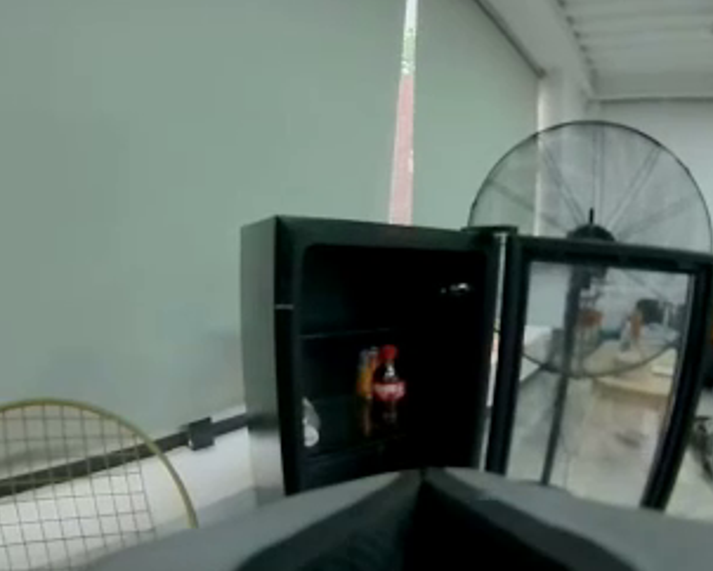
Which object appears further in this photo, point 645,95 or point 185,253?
point 645,95

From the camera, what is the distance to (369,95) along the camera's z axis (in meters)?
1.251

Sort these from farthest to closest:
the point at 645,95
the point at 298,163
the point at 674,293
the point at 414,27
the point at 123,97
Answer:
1. the point at 645,95
2. the point at 414,27
3. the point at 298,163
4. the point at 123,97
5. the point at 674,293

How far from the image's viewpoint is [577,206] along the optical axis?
912mm

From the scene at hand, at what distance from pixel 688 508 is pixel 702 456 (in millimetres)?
519

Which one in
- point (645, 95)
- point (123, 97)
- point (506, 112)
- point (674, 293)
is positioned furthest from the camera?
point (645, 95)

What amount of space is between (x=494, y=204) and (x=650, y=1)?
2.212m

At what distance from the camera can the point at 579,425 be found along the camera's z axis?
1.905ft

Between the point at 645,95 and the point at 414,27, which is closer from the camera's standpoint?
the point at 414,27

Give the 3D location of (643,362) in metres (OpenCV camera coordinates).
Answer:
(0.504, 0.137, 0.501)

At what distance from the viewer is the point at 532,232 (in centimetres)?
94.7

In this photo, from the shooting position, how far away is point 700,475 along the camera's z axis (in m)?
1.103

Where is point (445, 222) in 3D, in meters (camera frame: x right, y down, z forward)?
(0.426, -0.309, 1.679)

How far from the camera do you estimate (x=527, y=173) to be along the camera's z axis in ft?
3.046

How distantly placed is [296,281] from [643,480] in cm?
72.8

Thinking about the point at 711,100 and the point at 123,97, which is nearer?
the point at 123,97

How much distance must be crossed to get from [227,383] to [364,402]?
1.608 feet

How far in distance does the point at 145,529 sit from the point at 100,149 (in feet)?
2.781

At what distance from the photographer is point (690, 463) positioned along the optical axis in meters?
1.205

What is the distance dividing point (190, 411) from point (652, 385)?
3.776 ft

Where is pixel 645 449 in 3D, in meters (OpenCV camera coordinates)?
(0.534, 0.312, 0.499)

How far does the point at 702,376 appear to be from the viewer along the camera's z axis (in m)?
0.428

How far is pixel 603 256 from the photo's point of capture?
1.564 feet
